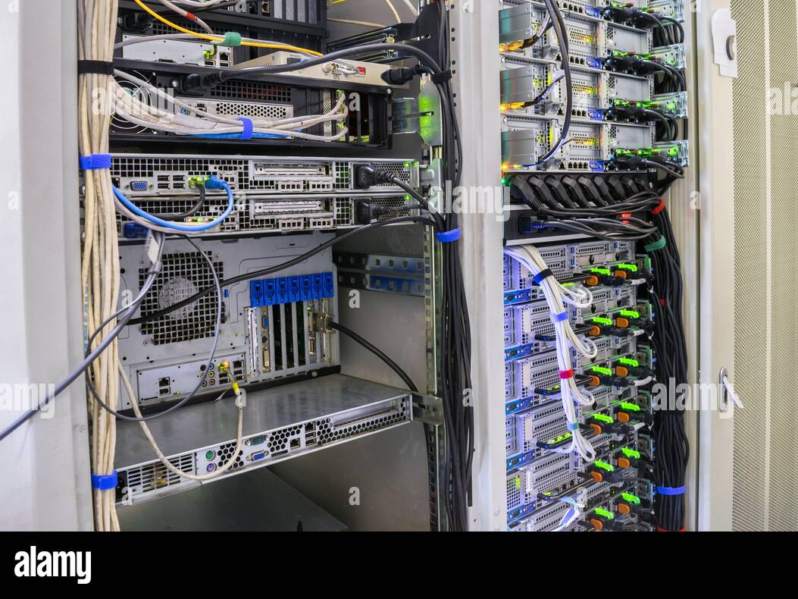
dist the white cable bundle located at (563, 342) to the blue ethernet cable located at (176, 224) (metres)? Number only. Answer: 0.63
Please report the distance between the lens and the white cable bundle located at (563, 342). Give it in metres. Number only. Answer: 1.38
